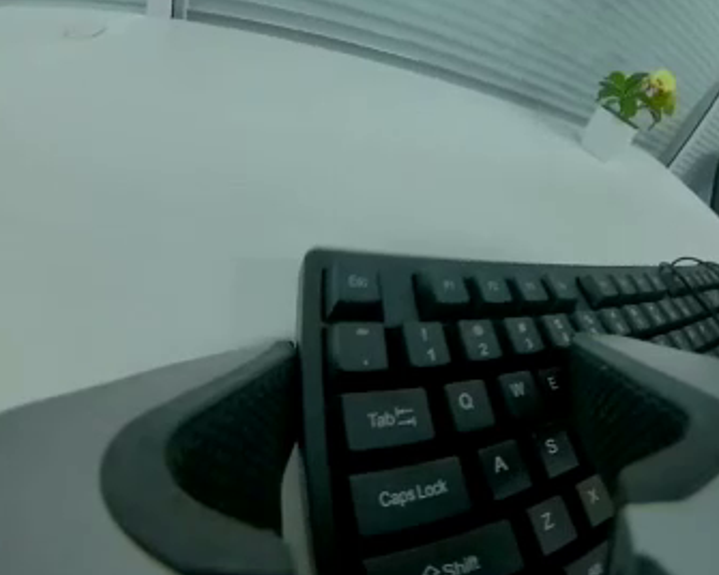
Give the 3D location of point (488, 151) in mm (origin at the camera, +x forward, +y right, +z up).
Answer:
(294, 131, 138)

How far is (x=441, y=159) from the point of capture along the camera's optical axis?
26.5cm

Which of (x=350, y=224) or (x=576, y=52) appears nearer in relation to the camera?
(x=350, y=224)

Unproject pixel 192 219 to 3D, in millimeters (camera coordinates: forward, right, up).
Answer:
(173, -92, 32)

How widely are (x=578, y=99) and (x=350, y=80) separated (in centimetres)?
41.4

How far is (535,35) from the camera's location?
0.315m

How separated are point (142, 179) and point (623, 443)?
252 mm

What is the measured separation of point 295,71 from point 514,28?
0.308 metres

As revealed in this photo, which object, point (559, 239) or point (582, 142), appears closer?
point (559, 239)

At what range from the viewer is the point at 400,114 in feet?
0.966

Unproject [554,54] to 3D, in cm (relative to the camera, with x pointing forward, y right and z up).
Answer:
(33.9, 28.8, 34.0)

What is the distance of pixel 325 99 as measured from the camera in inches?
10.82

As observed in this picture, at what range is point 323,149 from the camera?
0.770 ft

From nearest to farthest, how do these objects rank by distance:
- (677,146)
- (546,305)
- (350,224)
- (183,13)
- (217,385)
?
1. (217,385)
2. (546,305)
3. (350,224)
4. (183,13)
5. (677,146)

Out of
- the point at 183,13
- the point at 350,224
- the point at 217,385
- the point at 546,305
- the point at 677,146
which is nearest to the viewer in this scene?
the point at 217,385

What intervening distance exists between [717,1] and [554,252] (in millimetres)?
702

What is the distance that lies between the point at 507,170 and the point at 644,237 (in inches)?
7.13

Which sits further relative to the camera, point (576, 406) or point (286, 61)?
point (286, 61)

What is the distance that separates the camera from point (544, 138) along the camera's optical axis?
35.4cm

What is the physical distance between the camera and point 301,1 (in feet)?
0.930

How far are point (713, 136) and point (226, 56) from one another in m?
1.093

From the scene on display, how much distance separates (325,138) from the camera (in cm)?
24.3

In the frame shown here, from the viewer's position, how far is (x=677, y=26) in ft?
0.875
